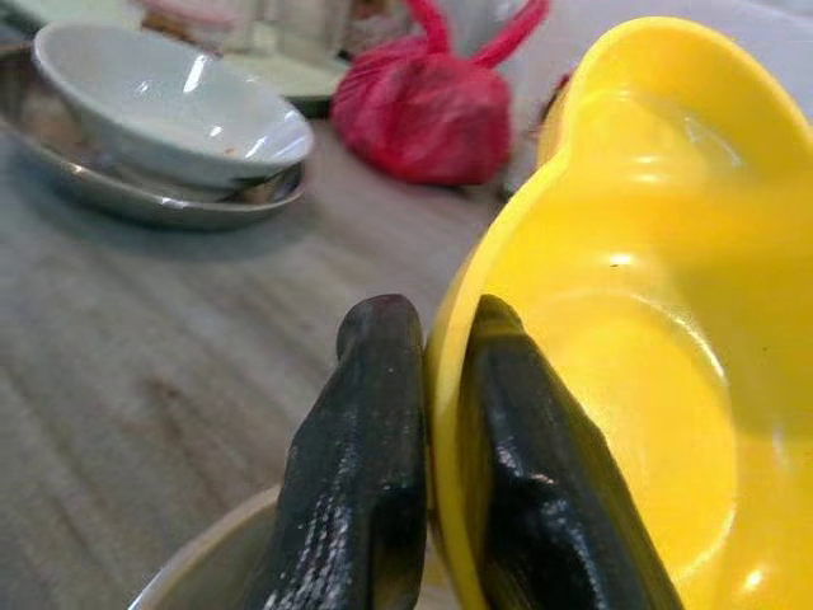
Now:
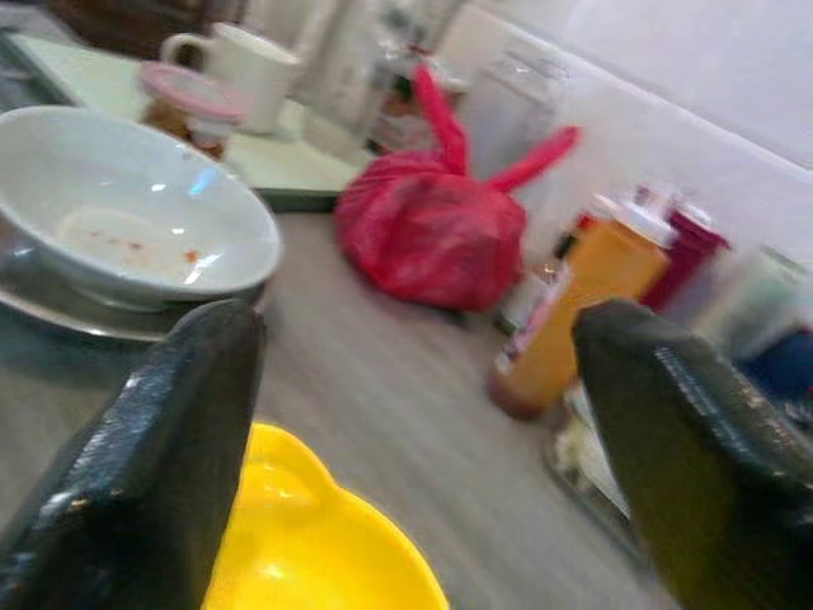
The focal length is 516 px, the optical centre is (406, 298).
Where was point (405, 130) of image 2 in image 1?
[375, 30]
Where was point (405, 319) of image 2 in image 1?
[420, 195]
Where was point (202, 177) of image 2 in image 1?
[223, 77]
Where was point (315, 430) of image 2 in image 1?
[380, 276]
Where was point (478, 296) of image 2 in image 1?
[479, 166]
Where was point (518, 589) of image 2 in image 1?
hidden
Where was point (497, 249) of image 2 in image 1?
[491, 119]
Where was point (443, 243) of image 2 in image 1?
[444, 118]
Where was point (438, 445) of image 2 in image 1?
hidden
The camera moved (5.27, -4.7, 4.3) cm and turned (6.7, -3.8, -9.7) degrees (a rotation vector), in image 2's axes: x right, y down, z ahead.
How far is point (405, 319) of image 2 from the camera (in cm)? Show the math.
In image 1: (420, 195)
Lens distortion: small
With the camera's turn undone = (420, 195) rotated by (-6.7, 3.8, 9.7) degrees = (466, 263)
Parallax in x = 466 − 405 = 61 px
Pixels from centre = 466 − 406 = 60 px
Depth = (focal length × move right − pixels from centre × move ahead) ÷ parallax = (516 × 5.27 − 60 × 4.3) ÷ 61 = (2719.32 − 258) ÷ 61 = 2461.32 ÷ 61 = 40.3 cm
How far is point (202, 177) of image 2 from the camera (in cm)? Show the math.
In image 1: (223, 77)
Lens distortion: small
With the camera's turn undone = (223, 77) rotated by (-6.7, 3.8, 9.7) degrees = (300, 126)
Parallax in x = 300 − 202 = 98 px
Pixels from centre = 300 − 406 = -106 px
Depth = (focal length × move right − pixels from centre × move ahead) ÷ parallax = (516 × 5.27 − (-106) × 4.3) ÷ 98 = (2719.32 − (-455.8)) ÷ 98 = 3175.12 ÷ 98 = 32.4 cm
